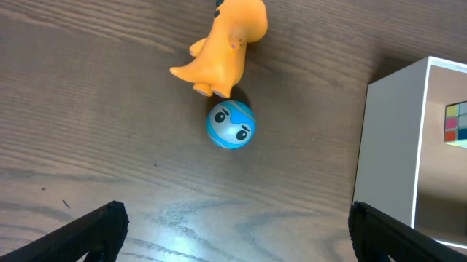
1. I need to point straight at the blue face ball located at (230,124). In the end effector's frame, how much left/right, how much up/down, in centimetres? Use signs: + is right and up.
-0.4, -3.6
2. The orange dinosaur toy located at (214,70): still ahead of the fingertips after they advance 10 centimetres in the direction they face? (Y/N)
Y
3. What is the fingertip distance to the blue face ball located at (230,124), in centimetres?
16.9
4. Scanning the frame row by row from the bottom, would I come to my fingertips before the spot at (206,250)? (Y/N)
N
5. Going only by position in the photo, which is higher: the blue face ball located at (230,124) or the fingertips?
the blue face ball located at (230,124)
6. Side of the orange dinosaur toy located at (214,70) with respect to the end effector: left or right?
left
